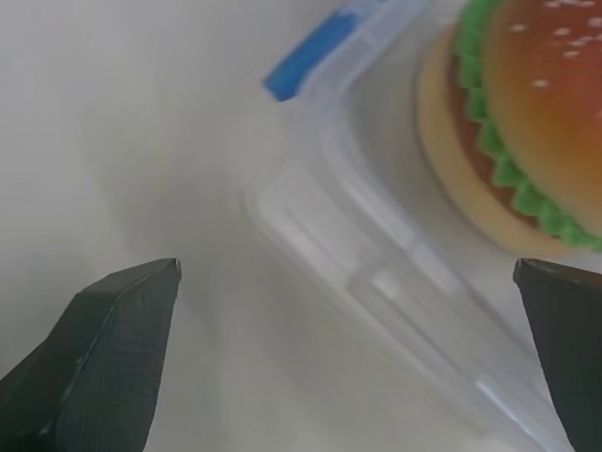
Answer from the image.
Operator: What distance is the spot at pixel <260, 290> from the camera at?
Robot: 12.9 centimetres.
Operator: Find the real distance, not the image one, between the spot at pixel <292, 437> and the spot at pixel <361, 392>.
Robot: 2.2 centimetres.
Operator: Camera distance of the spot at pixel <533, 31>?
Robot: 15.0 centimetres.
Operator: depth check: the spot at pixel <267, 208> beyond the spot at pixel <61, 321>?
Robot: Yes.
